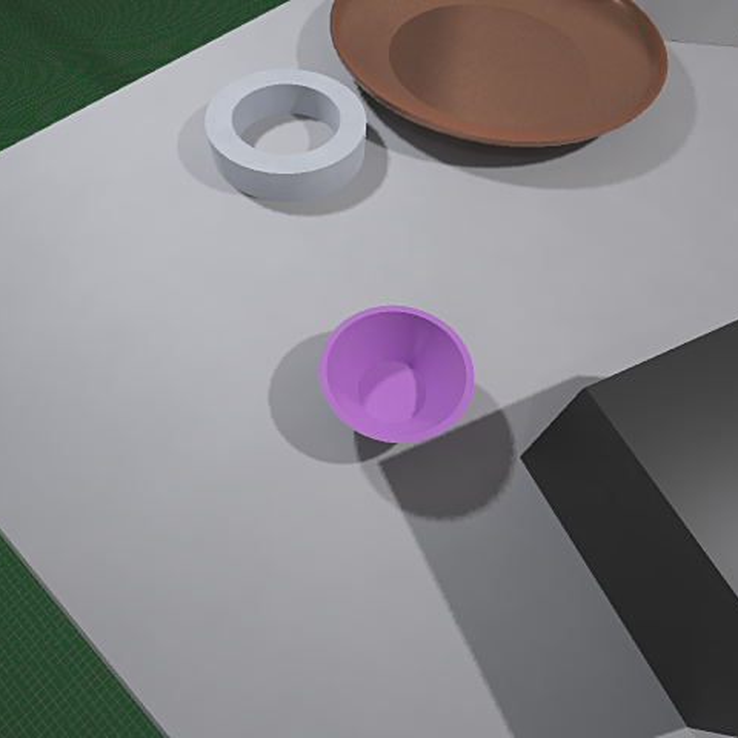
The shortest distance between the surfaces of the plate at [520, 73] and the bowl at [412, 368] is 0.153 m.
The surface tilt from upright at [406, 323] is 32°.
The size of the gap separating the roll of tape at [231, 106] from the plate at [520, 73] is 0.008 m.
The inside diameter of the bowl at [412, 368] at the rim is 0.072 m.
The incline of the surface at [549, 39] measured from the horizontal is 0°.
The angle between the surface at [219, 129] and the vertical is 90°.
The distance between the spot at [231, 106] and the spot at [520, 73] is 0.244 m.
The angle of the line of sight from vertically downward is 29°.
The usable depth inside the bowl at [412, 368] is 0.025 m.
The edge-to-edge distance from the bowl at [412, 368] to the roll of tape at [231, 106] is 0.117 m.
